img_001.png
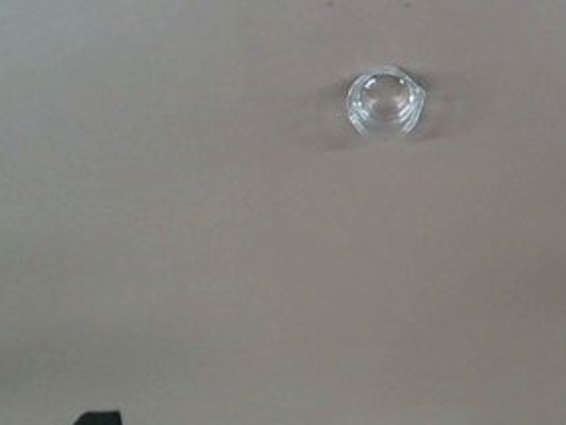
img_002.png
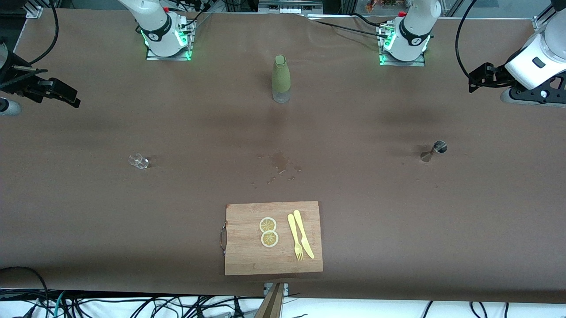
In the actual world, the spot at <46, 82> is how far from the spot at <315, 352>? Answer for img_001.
28.7 centimetres or so.
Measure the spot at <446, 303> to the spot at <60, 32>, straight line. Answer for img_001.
Close to 35.0 centimetres.
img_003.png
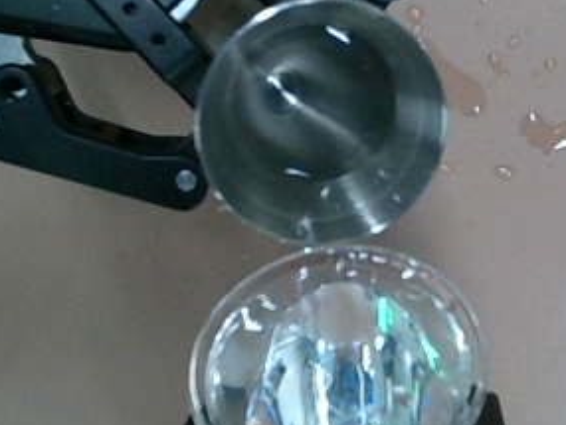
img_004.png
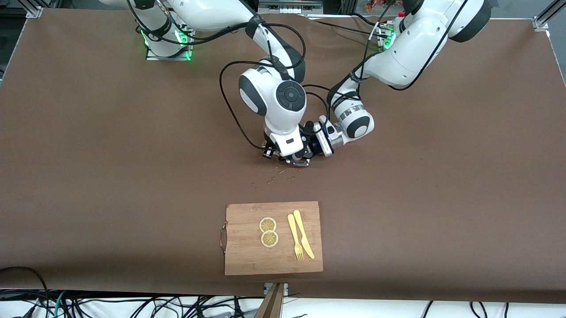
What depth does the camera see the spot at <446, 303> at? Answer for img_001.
Depth: 58.7 centimetres.
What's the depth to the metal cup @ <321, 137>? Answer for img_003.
14.0 centimetres, roughly.
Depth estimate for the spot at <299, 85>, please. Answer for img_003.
I'd estimate 13.7 centimetres.
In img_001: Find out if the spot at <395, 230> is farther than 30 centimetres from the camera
Yes
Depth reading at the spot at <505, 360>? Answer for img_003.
Around 30.5 centimetres.
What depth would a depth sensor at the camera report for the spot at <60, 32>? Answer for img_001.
Approximately 57.6 centimetres.
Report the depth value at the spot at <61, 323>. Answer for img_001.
63.8 centimetres from the camera.
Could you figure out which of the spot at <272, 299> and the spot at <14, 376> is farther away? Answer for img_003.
I'd go with the spot at <14, 376>.
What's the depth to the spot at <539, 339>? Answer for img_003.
Its depth is about 30.0 centimetres.
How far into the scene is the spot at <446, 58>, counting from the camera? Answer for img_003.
26.3 centimetres.
